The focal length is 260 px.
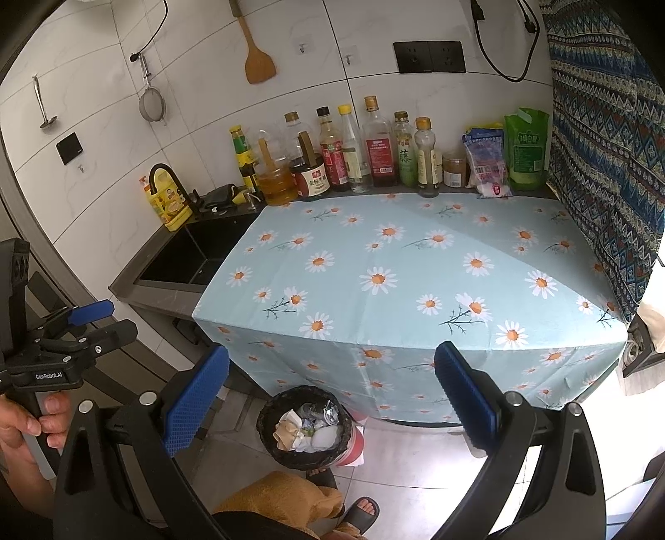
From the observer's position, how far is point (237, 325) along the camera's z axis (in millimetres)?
448

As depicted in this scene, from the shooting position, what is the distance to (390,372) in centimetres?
40.9

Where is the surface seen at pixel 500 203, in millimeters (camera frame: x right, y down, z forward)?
(417, -177, 504)

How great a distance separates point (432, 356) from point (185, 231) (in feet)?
3.134

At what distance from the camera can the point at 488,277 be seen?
37.6cm

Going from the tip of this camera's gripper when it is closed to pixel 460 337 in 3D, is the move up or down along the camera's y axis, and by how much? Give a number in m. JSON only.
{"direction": "down", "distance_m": 0.051}

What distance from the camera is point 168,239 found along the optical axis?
836mm

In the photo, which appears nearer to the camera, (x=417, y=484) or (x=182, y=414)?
(x=182, y=414)

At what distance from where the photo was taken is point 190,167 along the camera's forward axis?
0.845m

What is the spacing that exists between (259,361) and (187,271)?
0.559 meters

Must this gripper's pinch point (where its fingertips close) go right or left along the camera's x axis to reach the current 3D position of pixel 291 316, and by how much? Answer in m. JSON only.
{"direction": "left", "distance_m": 0.065}

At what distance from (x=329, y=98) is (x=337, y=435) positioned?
35.99 inches

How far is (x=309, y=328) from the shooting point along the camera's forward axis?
0.402 meters

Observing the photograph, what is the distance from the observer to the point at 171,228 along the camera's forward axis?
85.8 cm

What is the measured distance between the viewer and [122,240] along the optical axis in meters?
0.698

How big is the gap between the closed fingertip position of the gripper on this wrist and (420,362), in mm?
287

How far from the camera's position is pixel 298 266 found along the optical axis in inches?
20.48

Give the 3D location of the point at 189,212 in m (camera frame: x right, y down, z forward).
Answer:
(-0.567, -0.257, 0.904)

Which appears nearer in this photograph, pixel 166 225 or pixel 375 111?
pixel 375 111

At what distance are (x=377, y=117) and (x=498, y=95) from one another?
33.5 centimetres

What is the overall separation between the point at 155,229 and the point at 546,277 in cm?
120.9

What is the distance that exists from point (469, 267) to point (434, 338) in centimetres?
15.8

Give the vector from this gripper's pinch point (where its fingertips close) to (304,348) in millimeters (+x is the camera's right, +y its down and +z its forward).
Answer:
(-44, 90, 301)

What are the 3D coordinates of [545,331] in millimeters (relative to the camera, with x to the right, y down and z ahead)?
(325, 84, 275)

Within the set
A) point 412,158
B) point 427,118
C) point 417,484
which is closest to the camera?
point 427,118

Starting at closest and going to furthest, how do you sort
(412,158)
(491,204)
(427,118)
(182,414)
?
(182,414) → (427,118) → (491,204) → (412,158)
